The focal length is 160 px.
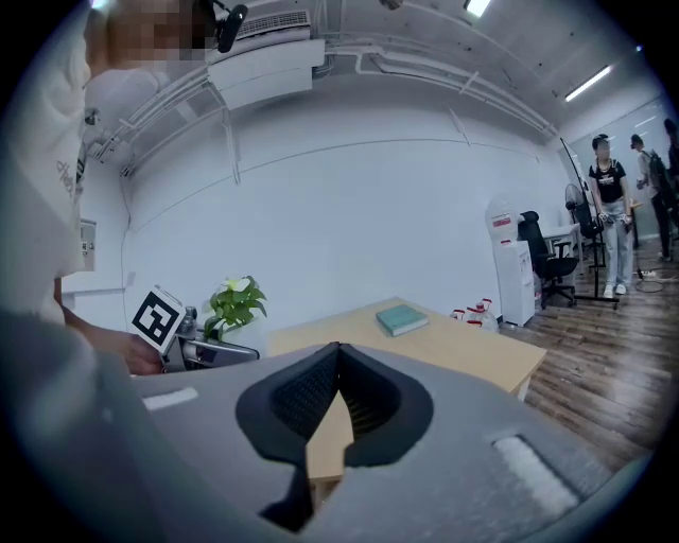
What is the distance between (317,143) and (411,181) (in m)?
0.864

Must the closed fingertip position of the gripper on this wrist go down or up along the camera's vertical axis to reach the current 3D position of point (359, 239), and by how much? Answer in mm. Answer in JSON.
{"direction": "up", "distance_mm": 266}

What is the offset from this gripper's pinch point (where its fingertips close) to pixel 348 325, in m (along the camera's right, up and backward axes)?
(0.059, -0.254, -0.729)

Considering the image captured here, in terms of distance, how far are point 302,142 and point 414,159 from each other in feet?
3.287

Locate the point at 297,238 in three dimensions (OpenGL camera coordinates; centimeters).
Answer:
(-29.9, 21.9, -114.0)

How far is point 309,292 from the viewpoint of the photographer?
1.132m

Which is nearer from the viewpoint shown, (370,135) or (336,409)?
(336,409)

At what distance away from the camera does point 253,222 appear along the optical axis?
112.5 cm

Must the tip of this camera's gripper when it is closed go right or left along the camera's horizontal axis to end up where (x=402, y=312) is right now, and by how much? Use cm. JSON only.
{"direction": "right", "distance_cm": 30.6}

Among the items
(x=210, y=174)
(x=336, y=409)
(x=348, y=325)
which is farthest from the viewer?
(x=210, y=174)

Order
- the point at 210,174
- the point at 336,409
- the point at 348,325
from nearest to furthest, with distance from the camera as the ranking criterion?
the point at 336,409 → the point at 348,325 → the point at 210,174

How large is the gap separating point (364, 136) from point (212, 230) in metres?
1.542

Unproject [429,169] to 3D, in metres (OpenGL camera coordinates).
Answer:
(0.829, 0.909, -1.225)

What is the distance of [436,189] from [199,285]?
7.194ft

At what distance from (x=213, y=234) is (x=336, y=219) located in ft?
3.301

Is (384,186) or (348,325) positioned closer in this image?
(348,325)

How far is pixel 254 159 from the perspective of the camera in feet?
3.743

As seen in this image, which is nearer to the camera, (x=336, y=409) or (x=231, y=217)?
(x=336, y=409)

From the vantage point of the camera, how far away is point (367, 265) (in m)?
1.160

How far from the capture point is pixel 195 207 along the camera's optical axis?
109.3 cm

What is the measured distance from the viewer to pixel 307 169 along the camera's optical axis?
3.809 feet

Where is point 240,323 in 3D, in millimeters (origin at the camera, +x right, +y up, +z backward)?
(-148, -84, -213)

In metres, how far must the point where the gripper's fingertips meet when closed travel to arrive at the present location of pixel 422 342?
0.504

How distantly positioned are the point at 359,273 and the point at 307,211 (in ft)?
1.958

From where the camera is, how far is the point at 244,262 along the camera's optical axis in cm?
111.3

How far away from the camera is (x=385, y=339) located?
0.568m

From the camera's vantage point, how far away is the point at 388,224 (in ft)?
3.876
